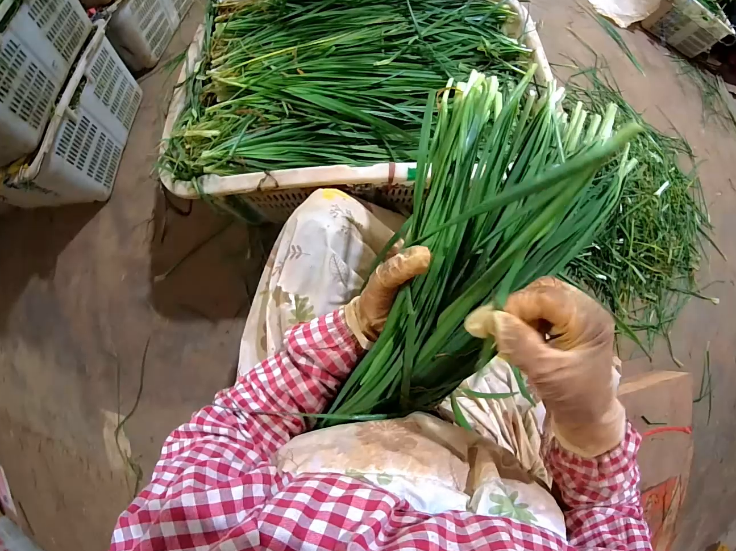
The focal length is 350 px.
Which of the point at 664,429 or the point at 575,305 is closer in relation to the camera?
the point at 575,305

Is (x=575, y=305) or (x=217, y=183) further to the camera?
(x=217, y=183)

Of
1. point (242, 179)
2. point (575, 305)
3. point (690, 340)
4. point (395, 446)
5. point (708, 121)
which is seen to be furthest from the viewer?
point (708, 121)

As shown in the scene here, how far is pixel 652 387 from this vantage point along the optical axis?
51.6cm

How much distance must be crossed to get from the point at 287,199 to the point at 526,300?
492 mm

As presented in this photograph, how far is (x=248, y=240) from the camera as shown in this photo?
0.824m

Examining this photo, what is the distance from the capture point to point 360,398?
284 mm

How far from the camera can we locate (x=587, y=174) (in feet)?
0.534

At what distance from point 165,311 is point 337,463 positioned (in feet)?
2.512

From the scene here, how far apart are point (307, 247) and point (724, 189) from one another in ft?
5.375

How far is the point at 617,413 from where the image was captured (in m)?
0.187

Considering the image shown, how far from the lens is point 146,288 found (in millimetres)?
811

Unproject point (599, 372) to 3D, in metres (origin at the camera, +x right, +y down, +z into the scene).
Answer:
(0.139, 0.061, 0.172)

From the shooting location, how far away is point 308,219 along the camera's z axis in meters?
0.404

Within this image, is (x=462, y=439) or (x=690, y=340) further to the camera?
(x=690, y=340)

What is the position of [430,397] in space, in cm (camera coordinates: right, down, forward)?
(5.5, 11.1, 30.1)

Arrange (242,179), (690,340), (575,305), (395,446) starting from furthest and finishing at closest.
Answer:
(690,340) > (242,179) > (395,446) > (575,305)

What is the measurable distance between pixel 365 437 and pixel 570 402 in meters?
0.164

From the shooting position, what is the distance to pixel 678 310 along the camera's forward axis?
785 mm

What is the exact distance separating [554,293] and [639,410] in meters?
0.588

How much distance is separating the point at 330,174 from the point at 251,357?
27.4 cm

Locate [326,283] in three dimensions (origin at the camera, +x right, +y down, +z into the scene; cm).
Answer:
(-4.7, 1.0, 39.7)

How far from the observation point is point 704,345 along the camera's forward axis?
0.769 meters
